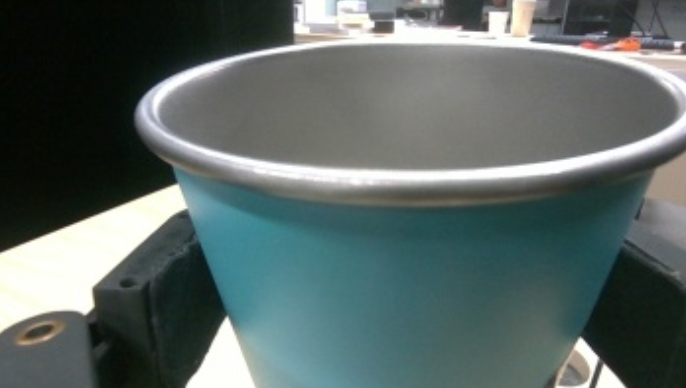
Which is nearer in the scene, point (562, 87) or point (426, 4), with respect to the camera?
point (562, 87)

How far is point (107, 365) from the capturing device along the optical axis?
0.214 feet

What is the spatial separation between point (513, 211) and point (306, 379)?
0.131 ft

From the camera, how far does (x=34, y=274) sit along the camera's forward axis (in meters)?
0.44

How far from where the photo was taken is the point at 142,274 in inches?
2.70

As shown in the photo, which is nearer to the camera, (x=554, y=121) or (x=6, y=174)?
(x=554, y=121)

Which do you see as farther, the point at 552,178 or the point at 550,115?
the point at 550,115

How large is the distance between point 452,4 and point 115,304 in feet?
12.85

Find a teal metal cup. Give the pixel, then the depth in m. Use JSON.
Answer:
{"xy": [422, 264], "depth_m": 0.047}

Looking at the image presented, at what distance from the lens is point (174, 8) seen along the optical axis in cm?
124.3

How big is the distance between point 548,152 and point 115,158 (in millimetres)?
1239

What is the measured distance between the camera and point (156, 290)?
0.07 metres

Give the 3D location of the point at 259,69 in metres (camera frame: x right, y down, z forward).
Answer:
(-0.020, -0.029, 0.101)

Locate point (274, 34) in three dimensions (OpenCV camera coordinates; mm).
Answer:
(-216, -508, 1367)

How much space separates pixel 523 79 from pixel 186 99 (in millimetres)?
74

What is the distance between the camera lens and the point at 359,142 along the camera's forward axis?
13.0 centimetres

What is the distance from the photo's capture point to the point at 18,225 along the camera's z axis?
37.18 inches

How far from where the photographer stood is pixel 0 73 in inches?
34.20
